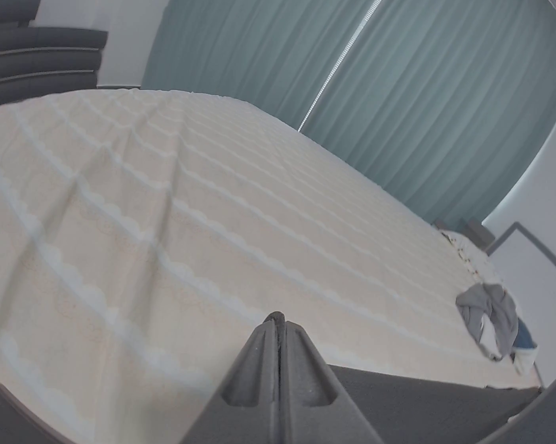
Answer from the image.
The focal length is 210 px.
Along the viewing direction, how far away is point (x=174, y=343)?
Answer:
13.3 centimeters
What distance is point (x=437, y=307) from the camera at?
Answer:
37.9 centimeters
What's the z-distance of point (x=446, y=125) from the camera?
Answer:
112.0 centimeters
